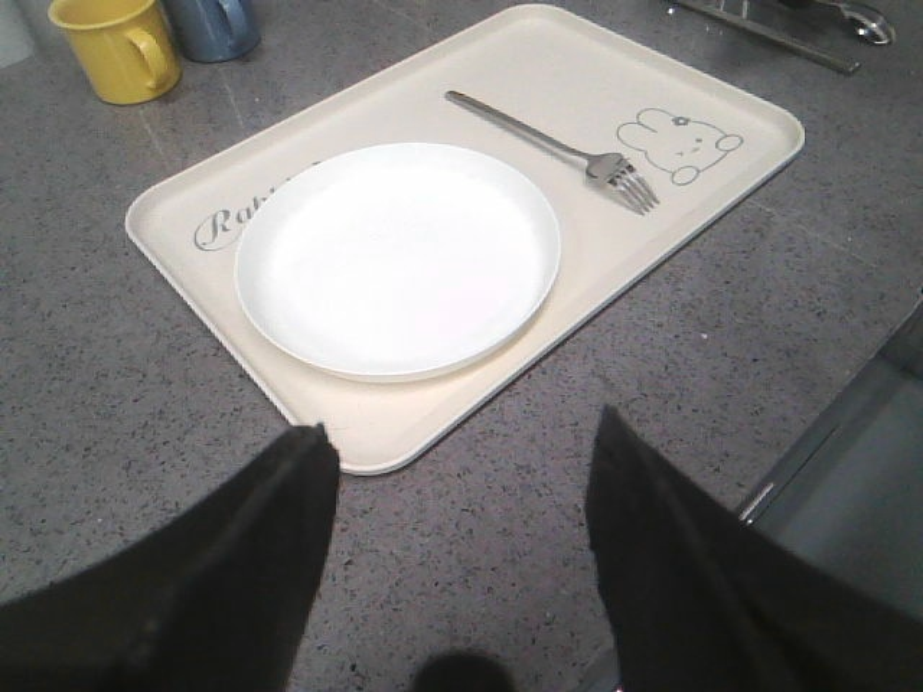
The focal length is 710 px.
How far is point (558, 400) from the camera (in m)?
0.352
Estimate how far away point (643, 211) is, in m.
0.433
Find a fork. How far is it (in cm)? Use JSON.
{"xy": [610, 172], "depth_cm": 44.5}
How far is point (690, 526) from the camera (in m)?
0.085
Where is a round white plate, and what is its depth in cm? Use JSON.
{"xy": [395, 260], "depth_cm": 41.4}
